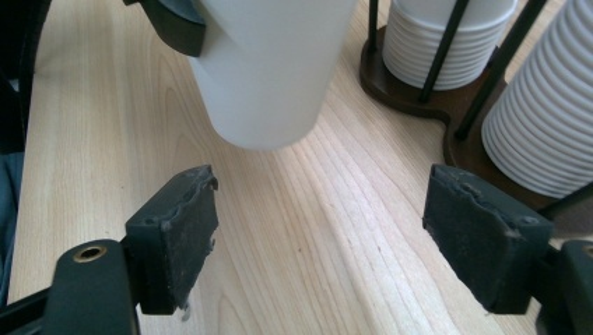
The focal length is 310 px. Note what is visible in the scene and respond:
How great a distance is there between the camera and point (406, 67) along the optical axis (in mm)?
216

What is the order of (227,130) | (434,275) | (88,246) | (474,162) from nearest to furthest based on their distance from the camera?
(88,246)
(227,130)
(434,275)
(474,162)

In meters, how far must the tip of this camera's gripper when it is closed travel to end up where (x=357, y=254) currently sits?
0.084

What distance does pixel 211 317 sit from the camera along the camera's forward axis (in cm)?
16.8

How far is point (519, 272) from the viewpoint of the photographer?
6.6 centimetres

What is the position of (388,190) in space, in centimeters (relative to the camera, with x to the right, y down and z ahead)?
(6.0, 1.5, 19.7)

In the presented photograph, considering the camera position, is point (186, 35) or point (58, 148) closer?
point (186, 35)

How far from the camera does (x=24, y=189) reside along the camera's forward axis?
0.229 m

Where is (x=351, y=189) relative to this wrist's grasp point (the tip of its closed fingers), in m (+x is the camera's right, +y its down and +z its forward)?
(0.028, 0.008, 0.088)

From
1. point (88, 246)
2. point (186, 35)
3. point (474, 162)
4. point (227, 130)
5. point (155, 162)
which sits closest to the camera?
point (88, 246)

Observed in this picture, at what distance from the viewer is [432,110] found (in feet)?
0.703

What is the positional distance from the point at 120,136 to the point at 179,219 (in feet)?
0.701

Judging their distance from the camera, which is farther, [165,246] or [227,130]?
[227,130]

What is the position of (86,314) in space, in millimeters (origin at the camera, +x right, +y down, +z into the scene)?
(-34, 24, 49)

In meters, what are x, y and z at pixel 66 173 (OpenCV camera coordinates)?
(-0.176, 0.005, 0.232)

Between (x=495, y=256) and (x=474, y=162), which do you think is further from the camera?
(x=474, y=162)

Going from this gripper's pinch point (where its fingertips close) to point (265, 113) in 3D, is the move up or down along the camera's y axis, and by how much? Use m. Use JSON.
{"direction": "up", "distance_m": 0.027}

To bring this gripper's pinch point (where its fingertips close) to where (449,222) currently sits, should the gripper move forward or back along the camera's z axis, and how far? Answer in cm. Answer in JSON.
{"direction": "back", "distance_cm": 2.7}

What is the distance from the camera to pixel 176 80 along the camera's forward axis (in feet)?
0.896

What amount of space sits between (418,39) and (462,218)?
0.153m

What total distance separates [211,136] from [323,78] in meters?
0.141

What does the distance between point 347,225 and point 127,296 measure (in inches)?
5.86

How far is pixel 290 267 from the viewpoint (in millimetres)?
178

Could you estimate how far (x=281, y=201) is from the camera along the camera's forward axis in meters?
0.200

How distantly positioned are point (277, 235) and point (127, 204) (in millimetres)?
110

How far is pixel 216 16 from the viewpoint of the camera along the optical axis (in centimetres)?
9.0

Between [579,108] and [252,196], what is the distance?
0.174 m
